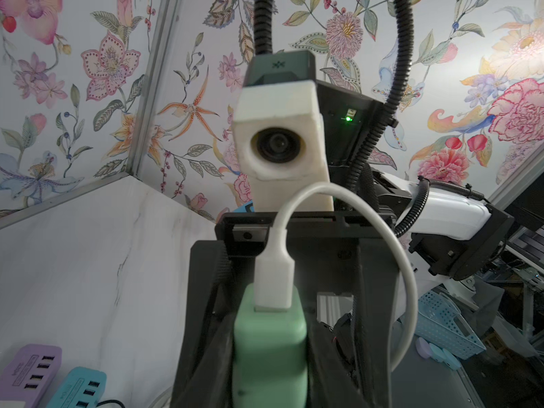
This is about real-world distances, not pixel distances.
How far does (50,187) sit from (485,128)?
1.11 meters

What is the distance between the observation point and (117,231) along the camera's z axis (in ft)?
1.86

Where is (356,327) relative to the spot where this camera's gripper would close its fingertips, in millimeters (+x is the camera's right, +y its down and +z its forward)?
(36, 0, 1)

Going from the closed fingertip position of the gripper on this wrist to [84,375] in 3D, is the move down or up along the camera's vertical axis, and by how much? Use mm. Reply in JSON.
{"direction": "down", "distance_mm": 173}

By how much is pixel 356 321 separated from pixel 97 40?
0.69 metres

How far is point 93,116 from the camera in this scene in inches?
22.53

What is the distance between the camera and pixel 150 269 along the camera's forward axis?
0.53 metres

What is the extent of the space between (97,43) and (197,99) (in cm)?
25.8

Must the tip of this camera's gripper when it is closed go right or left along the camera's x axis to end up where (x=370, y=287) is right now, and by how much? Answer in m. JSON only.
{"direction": "right", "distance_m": 0.043}

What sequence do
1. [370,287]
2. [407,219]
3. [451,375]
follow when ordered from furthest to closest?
1. [451,375]
2. [407,219]
3. [370,287]

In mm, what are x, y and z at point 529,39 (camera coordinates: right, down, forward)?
(589, -353, 515)

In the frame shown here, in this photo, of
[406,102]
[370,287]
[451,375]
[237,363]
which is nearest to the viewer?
[237,363]

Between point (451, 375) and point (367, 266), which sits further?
point (451, 375)

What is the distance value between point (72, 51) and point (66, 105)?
0.356 ft

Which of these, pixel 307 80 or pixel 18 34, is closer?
pixel 307 80

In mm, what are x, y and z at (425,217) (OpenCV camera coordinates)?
(184, 14, 275)

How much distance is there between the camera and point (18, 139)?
0.44 metres

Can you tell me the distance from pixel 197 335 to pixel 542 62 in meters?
0.87

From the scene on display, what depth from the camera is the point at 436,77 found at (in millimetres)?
571

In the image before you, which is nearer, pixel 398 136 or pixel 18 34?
pixel 18 34

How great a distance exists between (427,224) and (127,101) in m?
0.78

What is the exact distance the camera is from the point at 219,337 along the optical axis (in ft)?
0.26

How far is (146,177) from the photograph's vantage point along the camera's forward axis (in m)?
0.83

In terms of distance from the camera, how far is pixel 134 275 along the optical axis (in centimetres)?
50.0

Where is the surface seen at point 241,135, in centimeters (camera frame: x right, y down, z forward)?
(-1.1, -2.2, 7.9)

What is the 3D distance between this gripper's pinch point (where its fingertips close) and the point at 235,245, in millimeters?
55

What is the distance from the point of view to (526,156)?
0.60 metres
